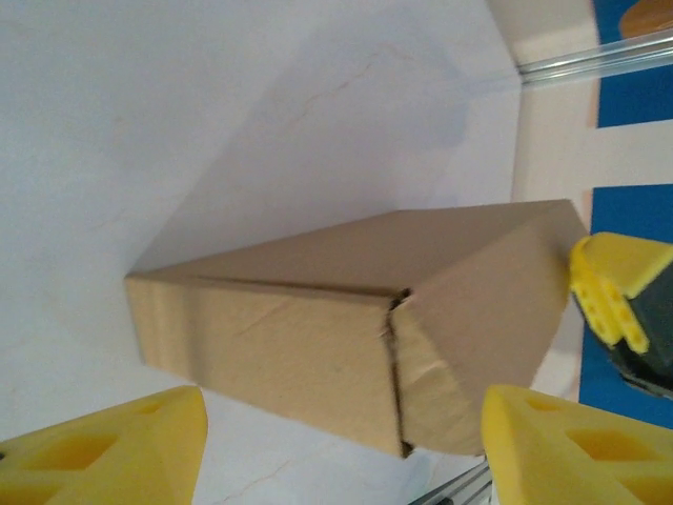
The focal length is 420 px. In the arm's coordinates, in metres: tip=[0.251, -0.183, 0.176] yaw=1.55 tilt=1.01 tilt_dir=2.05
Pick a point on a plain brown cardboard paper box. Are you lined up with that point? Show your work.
Plain brown cardboard paper box: at (368, 330)
Where the gripper would land if lowered straight down: (59, 324)
Offset right in the image ≈ 0.029 m
Offset up in the image ≈ 0.011 m
Image right, in the arm's axes = (cos(yaw), sin(yaw)) = (cos(1.55), sin(1.55)) = (0.021, 1.000)
Image up, in the arm's axes = (-sin(yaw), cos(yaw)) = (-1.000, 0.021)
Move = offset right × image right + offset up × image up = 0.029 × (0.021, 1.000) + 0.011 × (-1.000, 0.021) = (-0.010, 0.029) m
Goal = tip + move = (0.251, -0.183) + (-0.010, 0.029) = (0.241, -0.154) m
Distance to move = √((-0.010)² + 0.029²) = 0.031 m
Lined up (within 0.02 m)? 0.031 ≥ 0.02, so no
